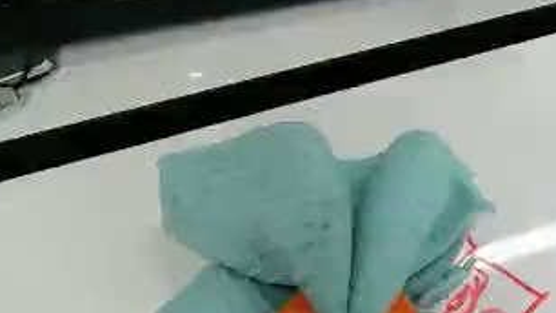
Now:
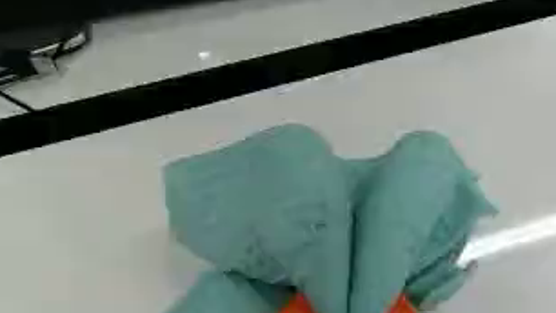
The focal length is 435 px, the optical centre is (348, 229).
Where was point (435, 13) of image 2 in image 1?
[418, 36]
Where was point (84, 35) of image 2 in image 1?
[51, 62]
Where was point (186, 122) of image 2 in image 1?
[155, 154]
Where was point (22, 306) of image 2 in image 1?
out of view
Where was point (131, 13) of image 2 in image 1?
[102, 38]
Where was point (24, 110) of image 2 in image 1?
out of view
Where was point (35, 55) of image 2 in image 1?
out of view
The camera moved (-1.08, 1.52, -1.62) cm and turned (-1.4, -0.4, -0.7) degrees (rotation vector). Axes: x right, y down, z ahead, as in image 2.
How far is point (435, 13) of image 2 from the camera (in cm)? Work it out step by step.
Same point in image 1: (418, 36)
Lens distortion: small
With the camera's turn undone = (418, 36) rotated by (1.4, 0.4, 0.7) degrees = (424, 24)
Disparity in x = 424 - 435 = -11 px
Pixels from centre = 424 - 348 = 76 px
Depth = (focal length * move right - pixels from centre * move ahead) / disparity = (435 * (-1.08) - 76 * (-1.62)) / (-11) = (-469.8 - (-123.12)) / (-11) = -346.68 / (-11) = 31.5 cm
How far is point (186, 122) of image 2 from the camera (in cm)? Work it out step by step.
Same point in image 1: (155, 154)
Lens distortion: small
With the camera's turn undone = (155, 154) rotated by (1.4, 0.4, 0.7) degrees = (159, 141)
Disparity in x = 159 - 186 = -27 px
Pixels from centre = 159 - 348 = -189 px
Depth = (focal length * move right - pixels from centre * move ahead) / disparity = (435 * (-1.08) - (-189) * (-1.62)) / (-27) = (-469.8 - 306.18) / (-27) = -775.98 / (-27) = 28.7 cm
